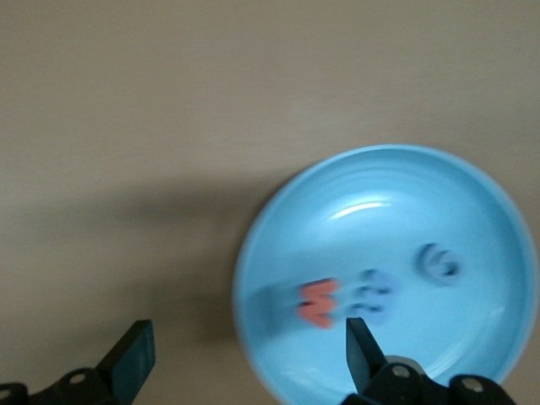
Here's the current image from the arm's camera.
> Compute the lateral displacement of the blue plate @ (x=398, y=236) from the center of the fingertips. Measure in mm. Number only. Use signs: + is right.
100
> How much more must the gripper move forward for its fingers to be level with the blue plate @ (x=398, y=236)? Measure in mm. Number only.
67
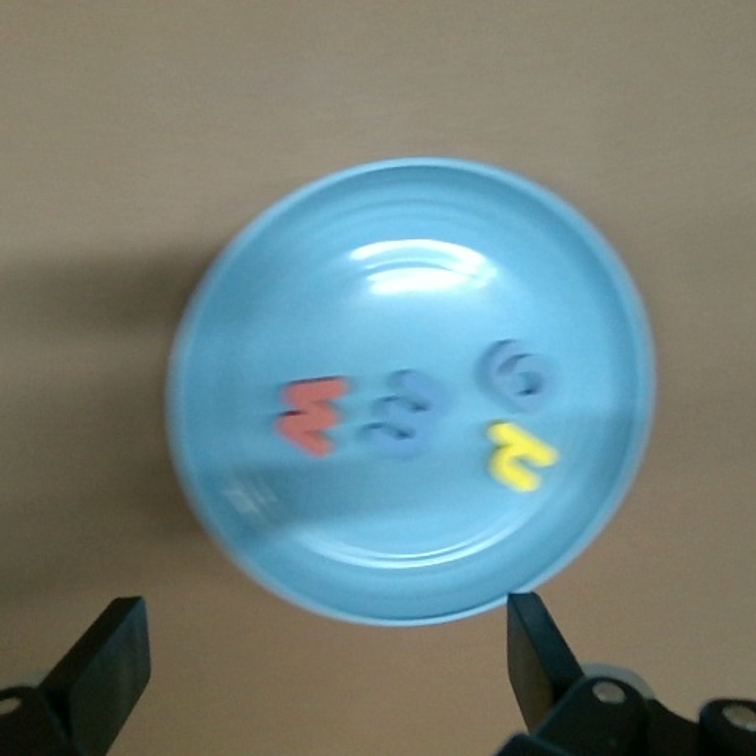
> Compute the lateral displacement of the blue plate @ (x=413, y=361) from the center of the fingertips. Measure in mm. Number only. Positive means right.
31
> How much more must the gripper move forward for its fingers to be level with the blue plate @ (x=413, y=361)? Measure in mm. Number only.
106
